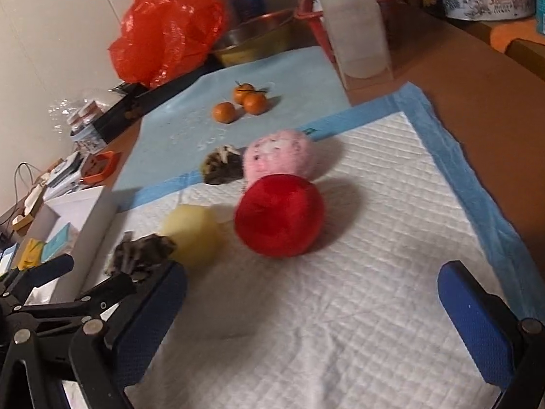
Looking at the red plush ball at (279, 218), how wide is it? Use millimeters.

65 mm

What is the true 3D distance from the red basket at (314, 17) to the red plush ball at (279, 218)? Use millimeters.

326 mm

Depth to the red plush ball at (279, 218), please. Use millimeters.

214 mm

